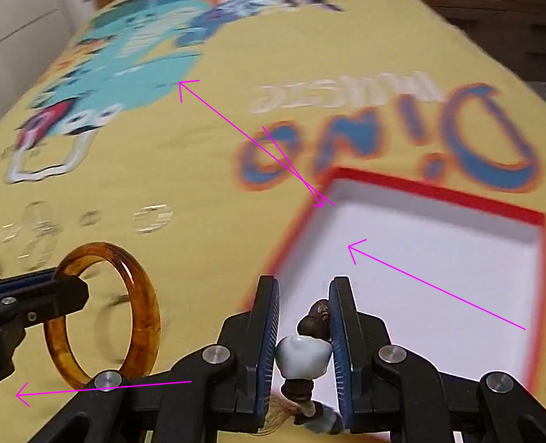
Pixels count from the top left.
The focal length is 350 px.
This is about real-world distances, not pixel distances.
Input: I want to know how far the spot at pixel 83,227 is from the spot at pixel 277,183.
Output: 24.4 centimeters
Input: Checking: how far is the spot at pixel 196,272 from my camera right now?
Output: 31.9 centimeters
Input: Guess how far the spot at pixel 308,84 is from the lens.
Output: 51.6 centimeters
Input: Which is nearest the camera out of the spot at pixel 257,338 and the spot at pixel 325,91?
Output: the spot at pixel 257,338
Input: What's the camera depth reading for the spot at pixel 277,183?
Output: 37.6 centimeters
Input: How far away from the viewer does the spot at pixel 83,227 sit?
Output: 39.2 centimeters
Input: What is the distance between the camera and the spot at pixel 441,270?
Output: 26.8 centimeters
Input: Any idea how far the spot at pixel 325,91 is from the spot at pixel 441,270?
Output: 32.7 centimeters
